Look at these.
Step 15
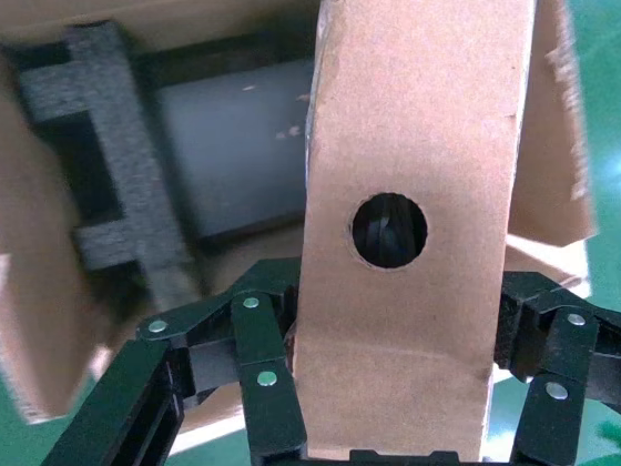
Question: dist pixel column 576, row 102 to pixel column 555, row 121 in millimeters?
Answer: 20 mm

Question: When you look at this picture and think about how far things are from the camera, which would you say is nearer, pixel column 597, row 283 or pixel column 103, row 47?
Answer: pixel column 103, row 47

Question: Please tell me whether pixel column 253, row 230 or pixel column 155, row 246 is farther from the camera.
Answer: pixel column 253, row 230

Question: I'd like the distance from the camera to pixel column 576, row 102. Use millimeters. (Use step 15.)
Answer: 308 mm

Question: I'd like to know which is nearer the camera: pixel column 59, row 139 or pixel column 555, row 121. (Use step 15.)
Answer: pixel column 555, row 121

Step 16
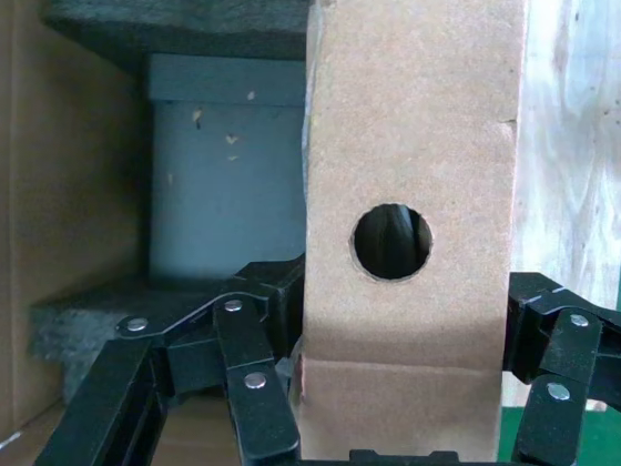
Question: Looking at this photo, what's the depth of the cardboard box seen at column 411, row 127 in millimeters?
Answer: 114 mm

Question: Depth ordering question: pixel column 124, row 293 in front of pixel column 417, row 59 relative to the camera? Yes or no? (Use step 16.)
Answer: no

